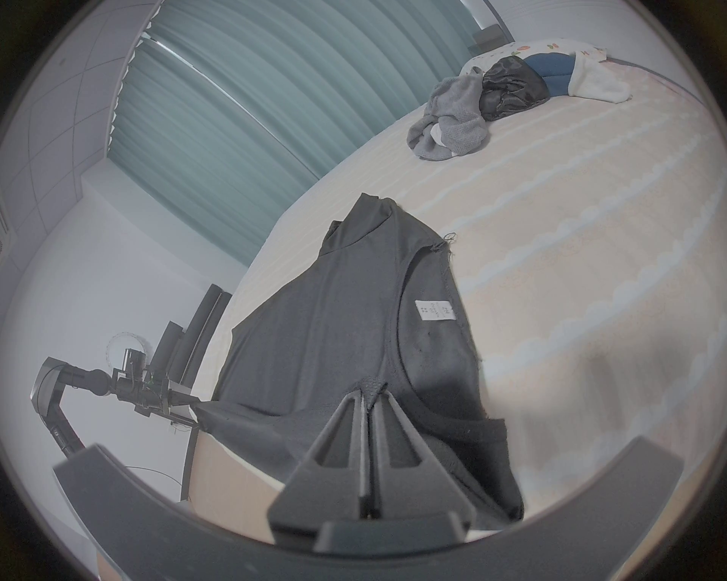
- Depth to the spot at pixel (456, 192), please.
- approximately 9.4 in
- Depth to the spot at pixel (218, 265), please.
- approximately 83.8 in
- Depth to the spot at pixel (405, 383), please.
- approximately 5.5 in
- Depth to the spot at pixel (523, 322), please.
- approximately 4.6 in
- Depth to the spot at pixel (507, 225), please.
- approximately 6.4 in
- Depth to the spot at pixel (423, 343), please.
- approximately 6.0 in
